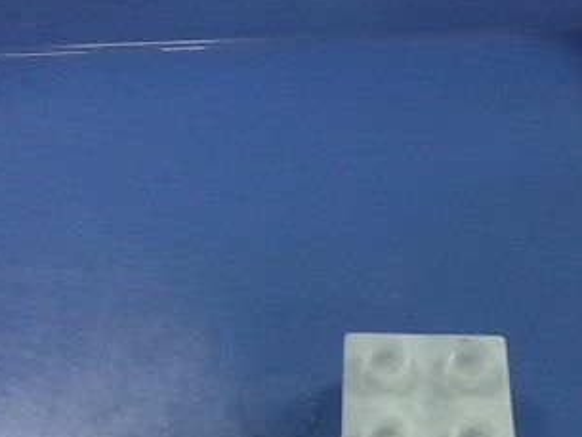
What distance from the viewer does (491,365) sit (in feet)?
0.540

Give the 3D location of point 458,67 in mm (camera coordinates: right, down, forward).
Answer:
(47, -42, 245)

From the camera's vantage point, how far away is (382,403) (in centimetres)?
16.3

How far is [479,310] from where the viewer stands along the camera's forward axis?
196mm

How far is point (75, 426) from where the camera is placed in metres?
0.182

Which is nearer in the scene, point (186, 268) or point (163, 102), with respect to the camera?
point (186, 268)

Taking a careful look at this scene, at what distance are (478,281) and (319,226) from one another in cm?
4.0

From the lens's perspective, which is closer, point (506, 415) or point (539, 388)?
point (506, 415)

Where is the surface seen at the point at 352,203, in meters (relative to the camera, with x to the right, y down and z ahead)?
(0.015, -0.004, 0.216)

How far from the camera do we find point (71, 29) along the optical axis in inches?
9.71

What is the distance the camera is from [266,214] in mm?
214

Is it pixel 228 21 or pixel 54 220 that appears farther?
pixel 228 21

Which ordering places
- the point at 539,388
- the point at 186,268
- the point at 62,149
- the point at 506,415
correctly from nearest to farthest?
the point at 506,415 < the point at 539,388 < the point at 186,268 < the point at 62,149

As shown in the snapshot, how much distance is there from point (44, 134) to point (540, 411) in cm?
13.9

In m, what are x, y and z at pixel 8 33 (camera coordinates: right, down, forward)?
(-0.074, -0.049, 0.247)

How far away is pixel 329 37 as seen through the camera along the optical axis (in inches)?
9.89

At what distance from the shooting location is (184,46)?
251mm

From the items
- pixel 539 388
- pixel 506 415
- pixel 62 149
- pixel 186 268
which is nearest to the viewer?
pixel 506 415

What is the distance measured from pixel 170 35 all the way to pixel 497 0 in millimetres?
90

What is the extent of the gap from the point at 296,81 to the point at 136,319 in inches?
3.23

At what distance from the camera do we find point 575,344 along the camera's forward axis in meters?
0.190

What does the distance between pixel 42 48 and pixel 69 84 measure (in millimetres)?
15

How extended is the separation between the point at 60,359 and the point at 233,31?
0.104 meters
